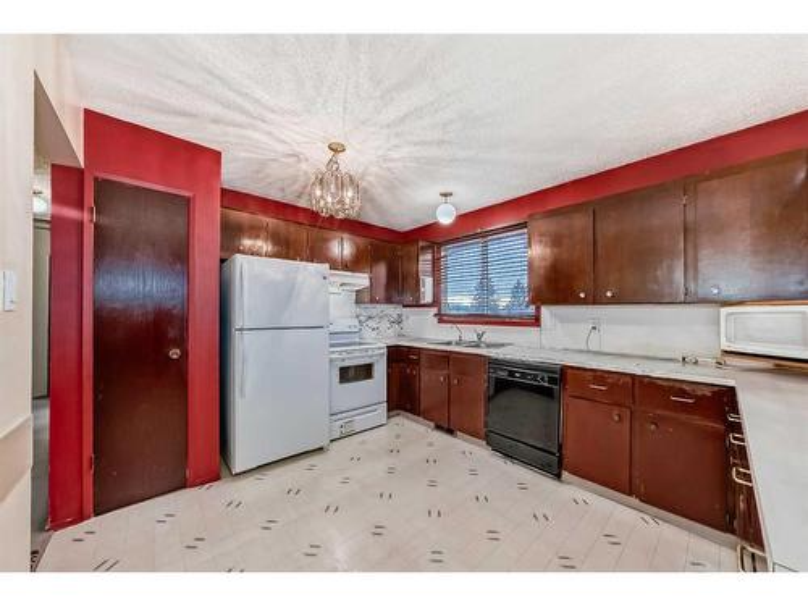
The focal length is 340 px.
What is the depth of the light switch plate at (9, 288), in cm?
98.2
